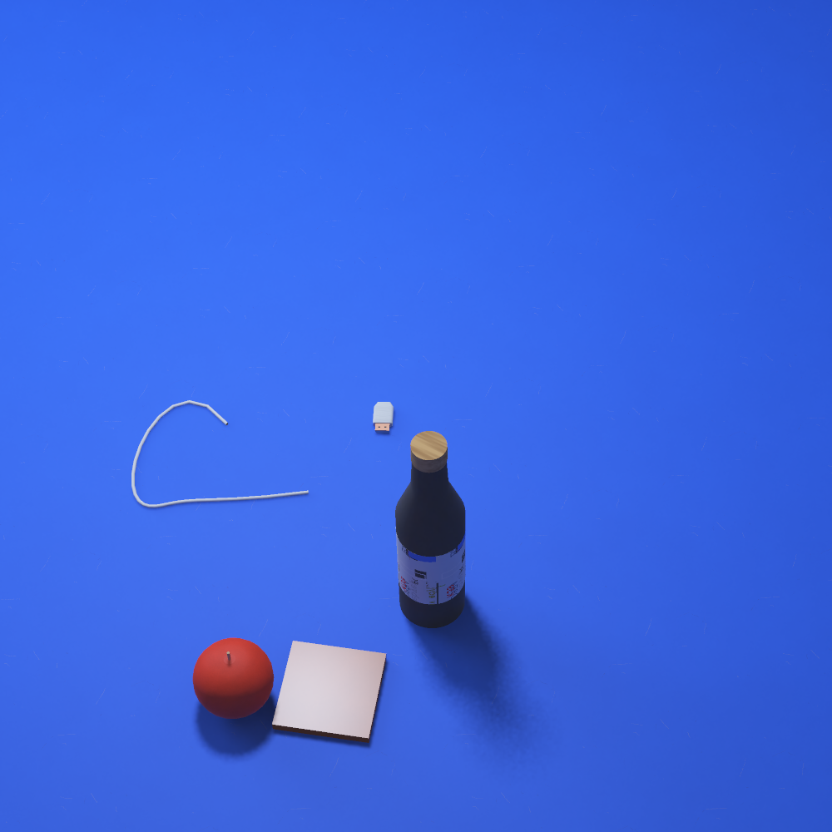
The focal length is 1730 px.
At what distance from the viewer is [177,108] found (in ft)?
6.592

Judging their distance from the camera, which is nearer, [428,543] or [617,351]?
[428,543]

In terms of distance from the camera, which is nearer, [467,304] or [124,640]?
[124,640]

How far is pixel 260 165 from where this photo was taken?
6.385 feet

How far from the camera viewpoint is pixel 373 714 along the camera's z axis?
59.02 inches

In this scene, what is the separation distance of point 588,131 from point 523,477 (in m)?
0.499

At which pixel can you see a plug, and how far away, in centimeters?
[383, 417], 170.7 centimeters

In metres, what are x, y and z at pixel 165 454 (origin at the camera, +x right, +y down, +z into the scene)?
(-0.245, 0.038, 1.692)

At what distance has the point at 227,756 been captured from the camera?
1486 mm

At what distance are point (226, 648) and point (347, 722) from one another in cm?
12.3

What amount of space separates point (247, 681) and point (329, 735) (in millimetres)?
89

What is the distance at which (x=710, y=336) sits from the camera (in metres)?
1.774

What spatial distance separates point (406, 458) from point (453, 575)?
20.6cm

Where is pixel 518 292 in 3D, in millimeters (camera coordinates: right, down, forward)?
(108, -130, 1818)

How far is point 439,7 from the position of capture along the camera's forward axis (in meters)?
2.117

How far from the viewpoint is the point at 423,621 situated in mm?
1555

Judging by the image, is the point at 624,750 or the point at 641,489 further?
the point at 641,489

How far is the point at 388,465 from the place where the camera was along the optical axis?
1.679m
